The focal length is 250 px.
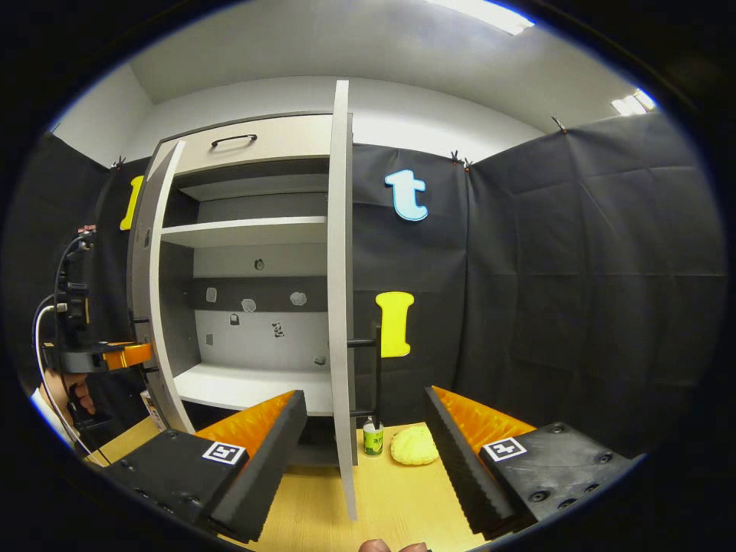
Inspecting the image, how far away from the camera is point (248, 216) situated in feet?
2.213

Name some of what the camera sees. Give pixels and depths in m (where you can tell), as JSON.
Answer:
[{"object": "black handle", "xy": [234, 139], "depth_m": 0.400}, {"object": "small green can", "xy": [372, 438], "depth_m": 0.575}, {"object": "wooden table", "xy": [391, 498]}]

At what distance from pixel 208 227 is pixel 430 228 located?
877 mm

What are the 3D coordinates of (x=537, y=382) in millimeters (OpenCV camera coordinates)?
(650, 452, 691)

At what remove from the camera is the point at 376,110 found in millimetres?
1092

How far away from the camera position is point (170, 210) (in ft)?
1.563

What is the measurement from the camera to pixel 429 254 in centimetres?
103.5

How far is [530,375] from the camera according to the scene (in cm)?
73.1

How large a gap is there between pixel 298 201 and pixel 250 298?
371mm

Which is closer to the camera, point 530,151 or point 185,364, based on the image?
point 185,364

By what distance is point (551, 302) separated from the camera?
703 millimetres

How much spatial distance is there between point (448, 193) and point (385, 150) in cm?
37.6

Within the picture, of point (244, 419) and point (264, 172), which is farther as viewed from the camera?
point (264, 172)

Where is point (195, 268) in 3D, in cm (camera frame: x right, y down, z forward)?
(-54.2, -3.0, 63.9)

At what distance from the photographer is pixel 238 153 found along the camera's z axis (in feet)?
1.316

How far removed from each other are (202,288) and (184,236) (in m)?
0.268

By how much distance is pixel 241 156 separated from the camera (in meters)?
0.402

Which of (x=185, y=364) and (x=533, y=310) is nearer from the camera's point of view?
(x=185, y=364)
